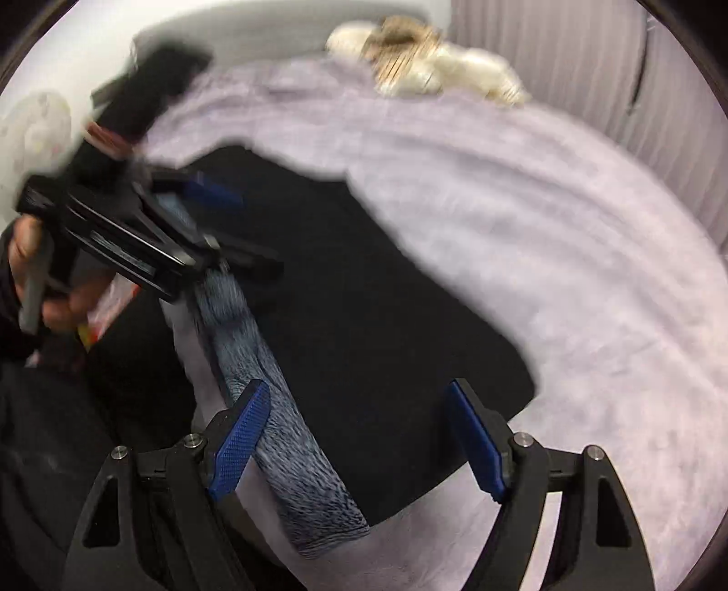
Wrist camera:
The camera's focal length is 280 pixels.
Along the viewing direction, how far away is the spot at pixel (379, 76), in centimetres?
68.4 cm.
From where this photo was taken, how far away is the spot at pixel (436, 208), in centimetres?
29.8 cm.
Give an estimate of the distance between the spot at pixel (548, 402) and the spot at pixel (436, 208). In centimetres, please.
23.4 cm.
